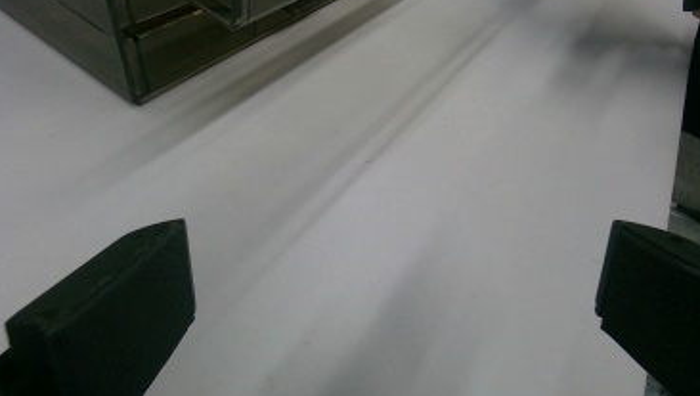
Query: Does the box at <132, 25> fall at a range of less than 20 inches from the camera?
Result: yes
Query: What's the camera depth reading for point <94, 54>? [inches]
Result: 7.2
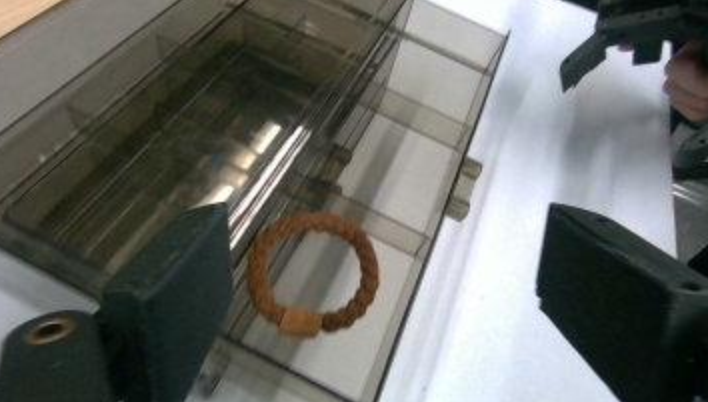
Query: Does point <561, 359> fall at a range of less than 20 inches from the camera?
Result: yes
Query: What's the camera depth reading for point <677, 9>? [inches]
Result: 11.2
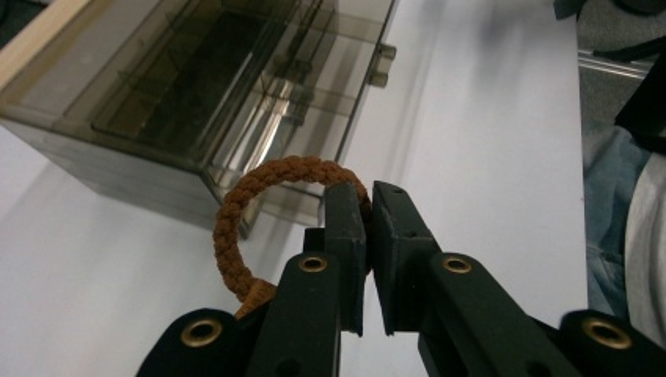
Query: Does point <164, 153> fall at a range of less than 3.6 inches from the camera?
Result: no
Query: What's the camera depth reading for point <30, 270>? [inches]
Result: 9.7
